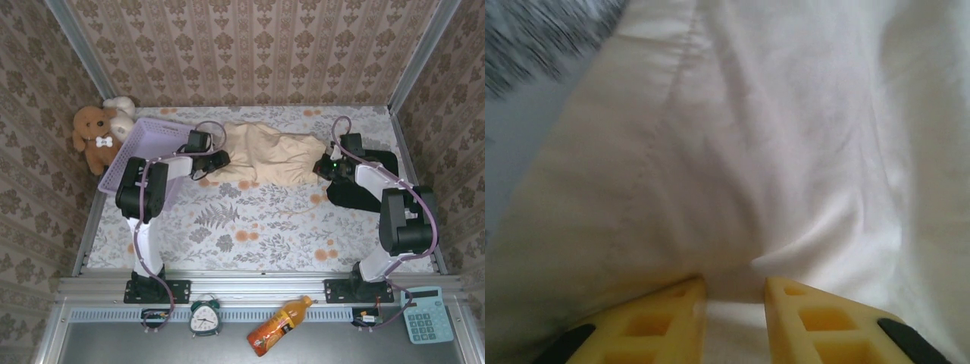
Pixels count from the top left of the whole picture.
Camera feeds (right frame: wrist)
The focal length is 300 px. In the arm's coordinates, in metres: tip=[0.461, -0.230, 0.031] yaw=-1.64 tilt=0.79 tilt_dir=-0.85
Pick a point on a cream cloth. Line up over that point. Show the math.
Cream cloth: at (773, 137)
Going straight down, the gripper lands at: (713, 282)
Offset right in the image ~ 0.027 m
Offset up in the image ~ 0.055 m
Image right, in the arm's axes = (cos(yaw), sin(yaw)) = (cos(-1.64), sin(-1.64)) = (-0.069, -0.998)
Image up, in the arm's axes = (-sin(yaw), cos(yaw)) = (0.998, -0.069)
Move = offset right * image right + offset up * image up = 0.027 * (-0.069, -0.998) + 0.055 * (0.998, -0.069) = (0.053, -0.031) m
Goal = tip + move = (0.461, -0.230) + (0.053, -0.031) = (0.514, -0.261) m
Length of the move = sqrt(0.053**2 + (-0.031)**2) = 0.061 m
Already lined up (within 0.02 m)? 0.061 >= 0.02, so no
